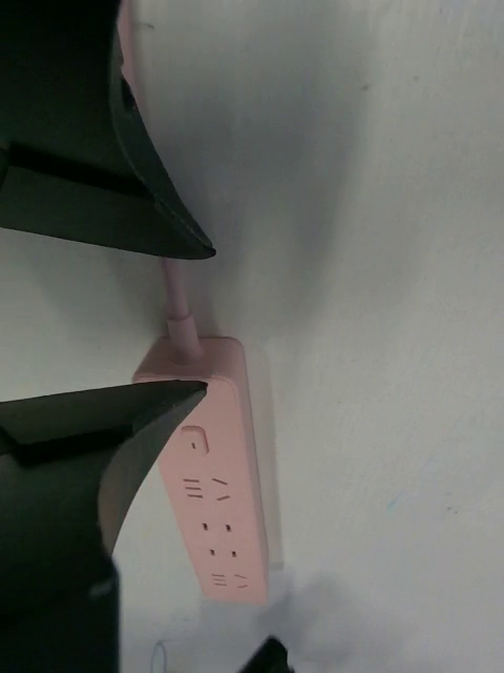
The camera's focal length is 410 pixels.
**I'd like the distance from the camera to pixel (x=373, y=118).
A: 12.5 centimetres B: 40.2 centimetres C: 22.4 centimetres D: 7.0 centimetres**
A

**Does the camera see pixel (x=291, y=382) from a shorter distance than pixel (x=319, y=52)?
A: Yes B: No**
B

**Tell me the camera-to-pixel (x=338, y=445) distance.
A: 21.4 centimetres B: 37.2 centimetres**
A

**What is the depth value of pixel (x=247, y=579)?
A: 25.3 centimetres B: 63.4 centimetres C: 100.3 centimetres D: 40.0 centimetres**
A

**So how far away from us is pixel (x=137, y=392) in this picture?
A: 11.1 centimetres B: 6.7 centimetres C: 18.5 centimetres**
A

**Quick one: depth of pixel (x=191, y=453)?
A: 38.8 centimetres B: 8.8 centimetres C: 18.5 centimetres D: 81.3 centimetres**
C

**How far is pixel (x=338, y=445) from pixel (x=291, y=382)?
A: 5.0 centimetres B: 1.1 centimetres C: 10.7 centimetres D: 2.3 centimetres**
A

